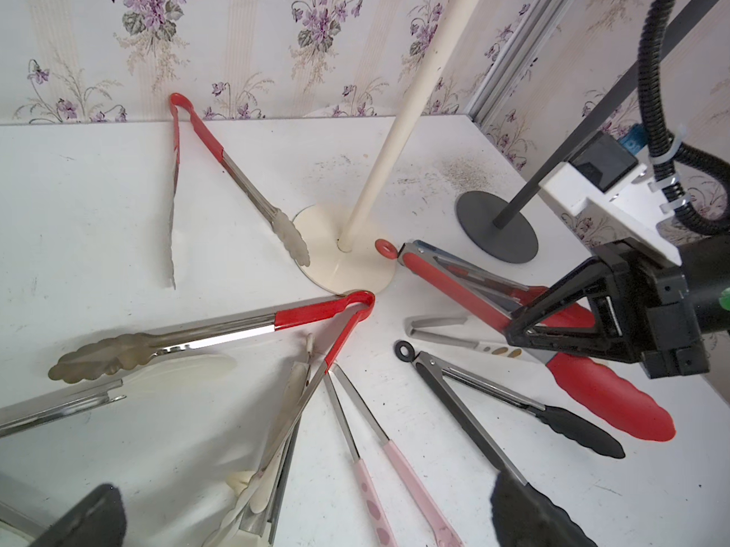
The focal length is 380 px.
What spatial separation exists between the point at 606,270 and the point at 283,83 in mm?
497

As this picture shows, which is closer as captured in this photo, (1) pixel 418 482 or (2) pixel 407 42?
(1) pixel 418 482

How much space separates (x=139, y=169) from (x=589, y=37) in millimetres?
767

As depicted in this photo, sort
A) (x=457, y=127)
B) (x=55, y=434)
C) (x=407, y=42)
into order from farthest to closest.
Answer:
(x=457, y=127), (x=407, y=42), (x=55, y=434)

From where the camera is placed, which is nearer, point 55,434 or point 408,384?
point 55,434

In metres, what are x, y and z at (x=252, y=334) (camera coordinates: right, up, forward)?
(-0.113, -0.057, 0.361)

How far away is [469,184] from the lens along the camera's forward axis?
2.218 feet

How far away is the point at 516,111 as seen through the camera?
2.791 ft

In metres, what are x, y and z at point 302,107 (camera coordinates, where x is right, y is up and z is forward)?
(-0.109, 0.261, 0.635)

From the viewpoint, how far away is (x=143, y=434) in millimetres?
273

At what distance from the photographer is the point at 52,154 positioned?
381mm

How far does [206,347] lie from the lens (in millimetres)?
335

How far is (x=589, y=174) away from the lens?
273mm

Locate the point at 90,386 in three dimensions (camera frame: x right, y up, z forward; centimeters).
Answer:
(-22.2, -8.6, 27.4)

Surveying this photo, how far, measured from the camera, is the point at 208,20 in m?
0.460

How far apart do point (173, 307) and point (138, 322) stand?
0.110 ft

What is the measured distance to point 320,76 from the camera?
2.008 ft

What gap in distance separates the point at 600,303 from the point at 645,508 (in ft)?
0.928

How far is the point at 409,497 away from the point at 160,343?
253 mm

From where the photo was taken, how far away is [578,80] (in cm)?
75.6

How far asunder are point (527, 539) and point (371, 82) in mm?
700

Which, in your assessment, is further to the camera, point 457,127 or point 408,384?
point 457,127

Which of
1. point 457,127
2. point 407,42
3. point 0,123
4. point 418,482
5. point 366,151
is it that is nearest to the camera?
point 418,482
